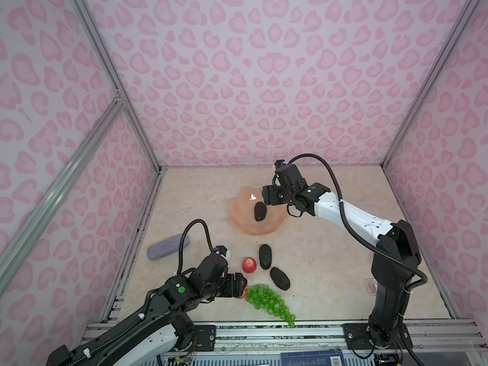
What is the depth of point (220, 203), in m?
1.090
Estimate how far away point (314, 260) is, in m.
0.913
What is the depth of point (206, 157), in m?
1.234
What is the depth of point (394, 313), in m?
0.590
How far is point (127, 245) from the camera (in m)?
1.013
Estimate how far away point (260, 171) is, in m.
1.216
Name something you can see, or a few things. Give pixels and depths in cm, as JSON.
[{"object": "aluminium corner frame post", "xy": [147, 141], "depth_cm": 113.2}]
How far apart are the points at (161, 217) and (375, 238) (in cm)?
86.9
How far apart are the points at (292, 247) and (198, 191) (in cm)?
51.2
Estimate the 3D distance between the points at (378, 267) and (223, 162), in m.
0.918
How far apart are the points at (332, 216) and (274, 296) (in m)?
0.376
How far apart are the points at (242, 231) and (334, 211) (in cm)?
45.7
